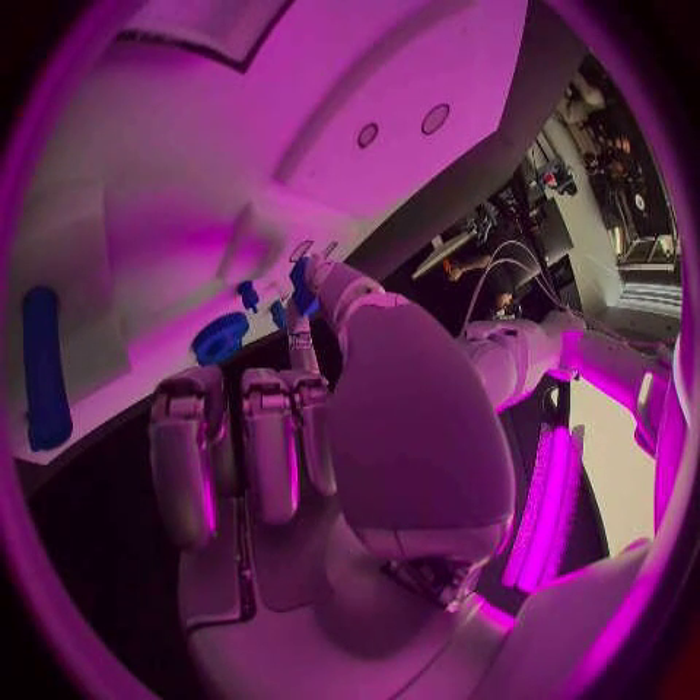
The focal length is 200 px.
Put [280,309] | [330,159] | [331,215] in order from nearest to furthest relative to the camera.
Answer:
[330,159] < [331,215] < [280,309]

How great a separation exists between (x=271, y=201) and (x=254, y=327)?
0.607 feet

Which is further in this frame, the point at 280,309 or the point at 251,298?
the point at 280,309

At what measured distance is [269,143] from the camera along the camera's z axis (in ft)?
0.20

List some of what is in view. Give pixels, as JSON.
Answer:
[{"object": "blue cylinder", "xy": [45, 366]}]

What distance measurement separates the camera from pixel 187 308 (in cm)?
11.1

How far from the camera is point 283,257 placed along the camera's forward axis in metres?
0.14

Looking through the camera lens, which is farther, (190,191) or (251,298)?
(251,298)

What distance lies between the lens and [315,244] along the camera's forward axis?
0.15 meters

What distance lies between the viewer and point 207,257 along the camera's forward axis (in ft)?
0.30

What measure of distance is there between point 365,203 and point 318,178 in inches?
2.57

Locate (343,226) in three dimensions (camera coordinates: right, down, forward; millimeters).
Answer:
(-1, -84, 155)

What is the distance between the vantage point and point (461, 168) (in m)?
0.17

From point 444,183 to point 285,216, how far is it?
208 mm

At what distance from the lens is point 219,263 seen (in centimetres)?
10.2

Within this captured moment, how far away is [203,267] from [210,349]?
97 mm

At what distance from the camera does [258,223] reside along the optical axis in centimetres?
9.0

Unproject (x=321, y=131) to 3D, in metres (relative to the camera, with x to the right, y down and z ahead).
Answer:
(-0.010, -0.075, 0.064)
